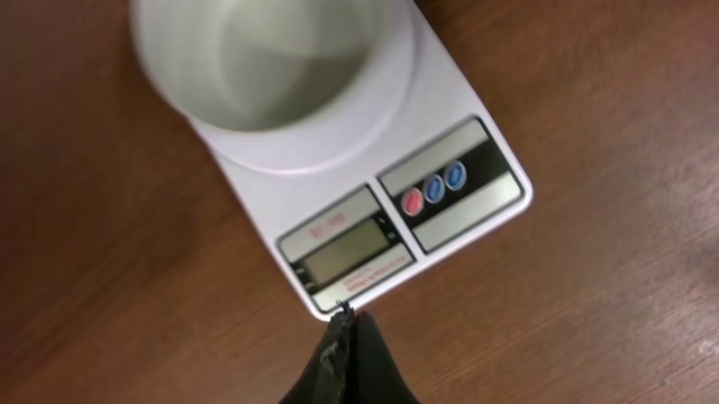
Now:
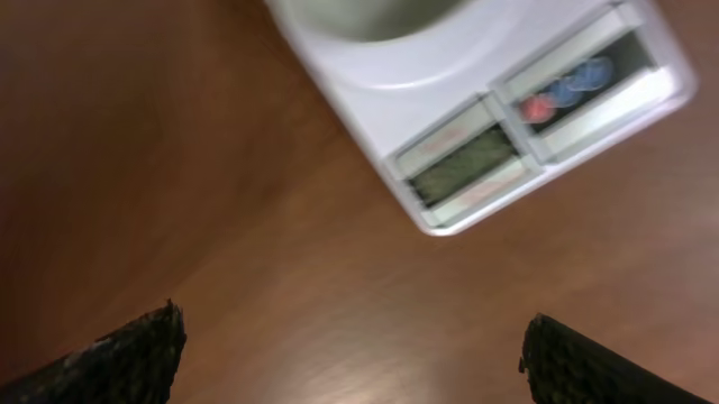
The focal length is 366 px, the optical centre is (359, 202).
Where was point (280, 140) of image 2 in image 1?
[175, 214]
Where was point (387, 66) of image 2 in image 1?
[274, 154]
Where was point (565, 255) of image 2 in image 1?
[446, 343]
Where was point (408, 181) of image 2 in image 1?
[296, 264]
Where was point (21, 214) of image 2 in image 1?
out of view
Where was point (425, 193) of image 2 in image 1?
[312, 277]
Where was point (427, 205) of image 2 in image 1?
[315, 290]
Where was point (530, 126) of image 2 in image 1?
[408, 217]
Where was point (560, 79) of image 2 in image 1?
[431, 177]
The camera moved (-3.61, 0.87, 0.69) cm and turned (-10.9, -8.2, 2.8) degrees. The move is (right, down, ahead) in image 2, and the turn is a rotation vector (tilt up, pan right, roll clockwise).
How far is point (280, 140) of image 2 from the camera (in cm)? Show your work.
In image 1: (175, 214)
Lens distortion: small
Corrected for the turn = (175, 214) rotated by (10.9, 8.2, -2.8) degrees = (234, 153)
Shift in x = 234 - 280 = -46 px
Pixels from centre = 234 - 359 = -125 px
Depth = (focal length * move right - pixels from centre * move ahead) / shift = (366 * (-3.61) - (-125) * 0.69) / (-46) = (-1321.26 - (-86.25)) / (-46) = -1235.01 / (-46) = 26.8 cm
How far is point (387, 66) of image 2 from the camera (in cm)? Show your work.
In image 1: (274, 154)
Lens distortion: small
Corrected for the turn = (274, 154) rotated by (10.9, 8.2, -2.8) degrees = (321, 86)
Shift in x = 321 - 387 = -66 px
Pixels from centre = 321 - 359 = -38 px
Depth = (focal length * move right - pixels from centre * move ahead) / shift = (366 * (-3.61) - (-38) * 0.69) / (-66) = (-1321.26 - (-26.22)) / (-66) = -1295.04 / (-66) = 19.6 cm
